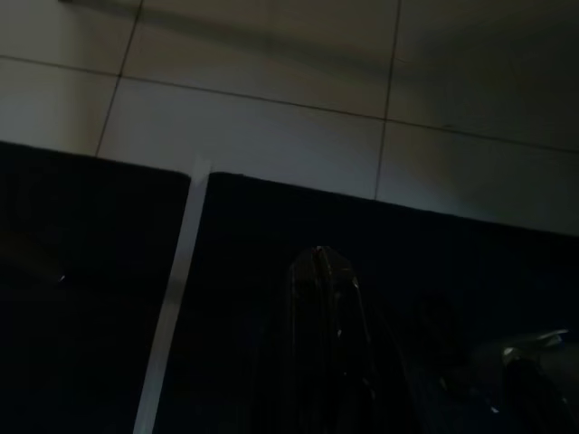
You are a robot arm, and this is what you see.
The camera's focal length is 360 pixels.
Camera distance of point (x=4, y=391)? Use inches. around 24.7 in
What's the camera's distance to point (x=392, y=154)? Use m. around 0.769 m
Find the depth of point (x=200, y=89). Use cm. around 78.6 cm
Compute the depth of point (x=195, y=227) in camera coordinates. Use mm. around 706 mm
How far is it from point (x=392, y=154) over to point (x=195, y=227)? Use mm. around 431 mm
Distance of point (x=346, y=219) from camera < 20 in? no
